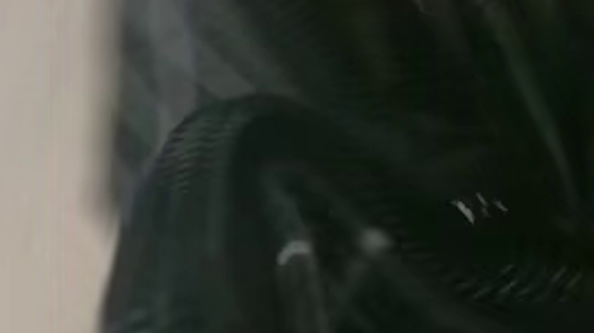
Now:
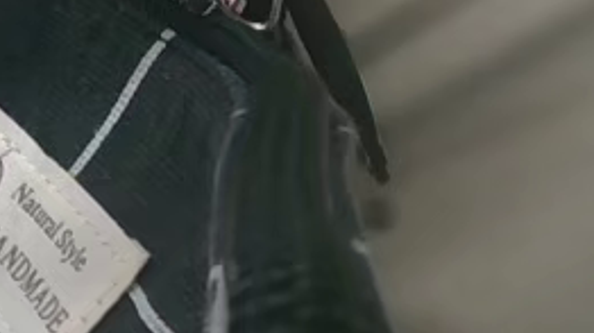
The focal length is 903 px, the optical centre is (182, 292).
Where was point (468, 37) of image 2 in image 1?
out of view
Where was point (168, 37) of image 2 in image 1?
moved
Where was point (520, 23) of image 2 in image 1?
out of view
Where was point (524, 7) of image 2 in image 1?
out of view
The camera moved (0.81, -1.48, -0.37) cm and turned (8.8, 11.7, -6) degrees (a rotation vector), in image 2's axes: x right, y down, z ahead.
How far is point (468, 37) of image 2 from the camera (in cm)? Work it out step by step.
Match in image 1: out of view, so can't triangulate
Depth ≈ 16.3 cm
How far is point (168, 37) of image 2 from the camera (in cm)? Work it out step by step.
Match in image 1: it moved, so can't triangulate
Depth ≈ 11.6 cm
